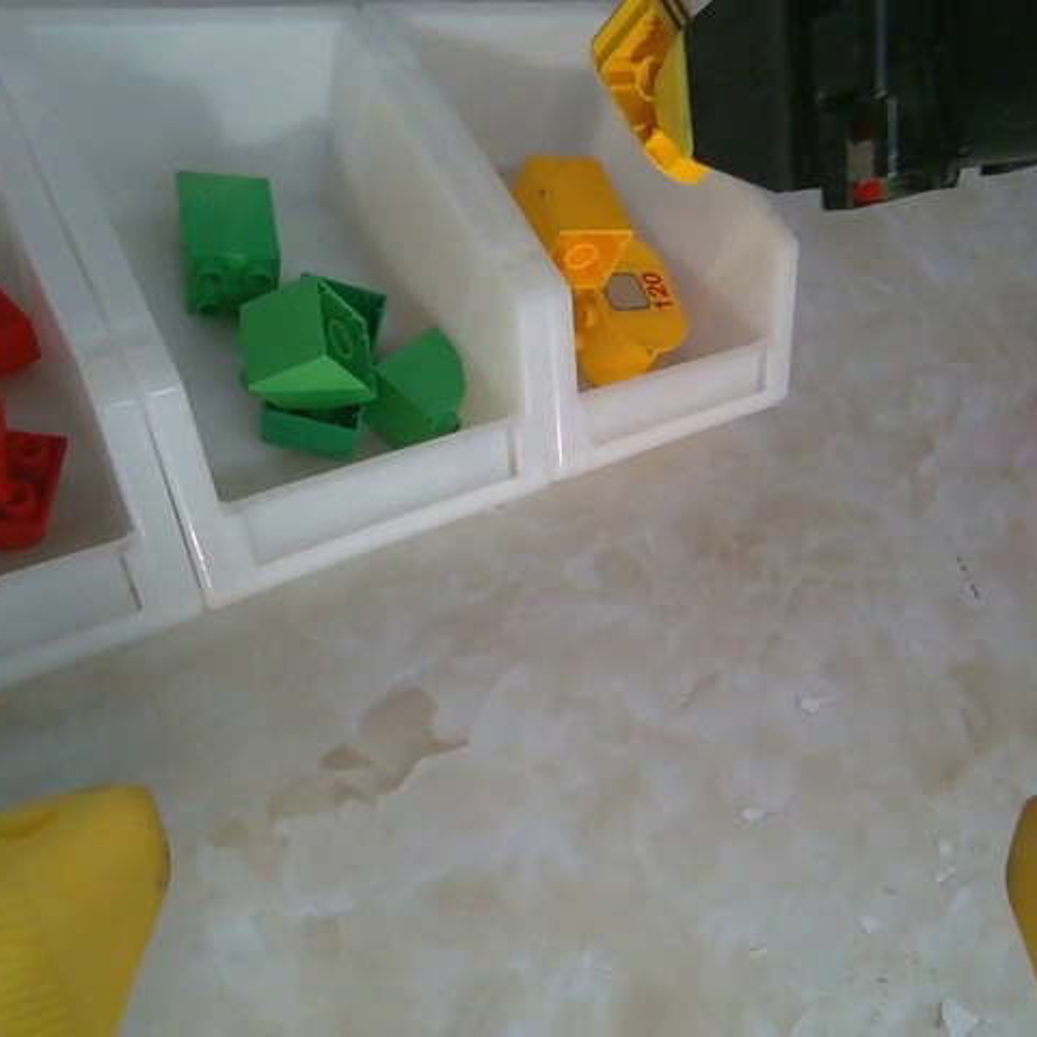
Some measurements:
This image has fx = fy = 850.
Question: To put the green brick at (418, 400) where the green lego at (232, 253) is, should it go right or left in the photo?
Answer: left

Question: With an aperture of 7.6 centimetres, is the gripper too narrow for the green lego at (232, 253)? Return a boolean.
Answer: False

